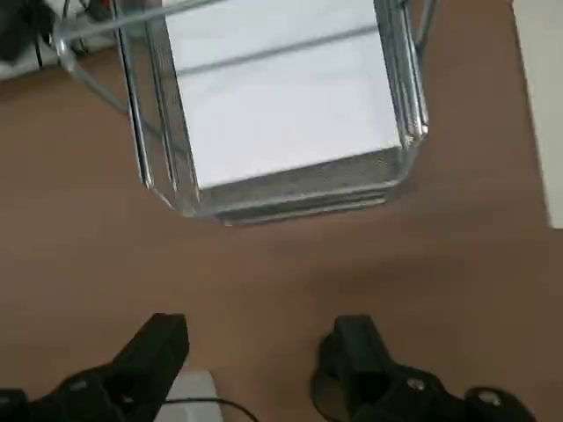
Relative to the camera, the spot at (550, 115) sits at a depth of 17.6 in.
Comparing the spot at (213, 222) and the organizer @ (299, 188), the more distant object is the spot at (213, 222).
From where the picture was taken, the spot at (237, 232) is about 20.8 in away.
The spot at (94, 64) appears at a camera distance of 21.9 in.
